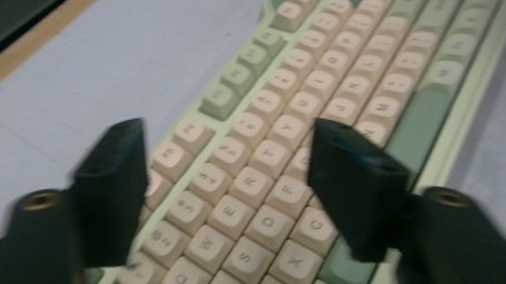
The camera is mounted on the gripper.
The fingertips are 3.3in off the tabletop.
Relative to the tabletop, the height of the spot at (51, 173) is 0.0in.
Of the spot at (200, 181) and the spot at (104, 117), the spot at (200, 181) is higher.
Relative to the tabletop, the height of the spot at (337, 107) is 1.2in.
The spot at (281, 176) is 1.1in above the tabletop.
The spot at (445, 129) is 0.8in above the tabletop.
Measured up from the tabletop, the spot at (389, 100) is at 1.2in.
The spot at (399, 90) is 1.2in above the tabletop.
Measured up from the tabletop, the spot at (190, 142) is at 1.5in.
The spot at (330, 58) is 1.3in above the tabletop.
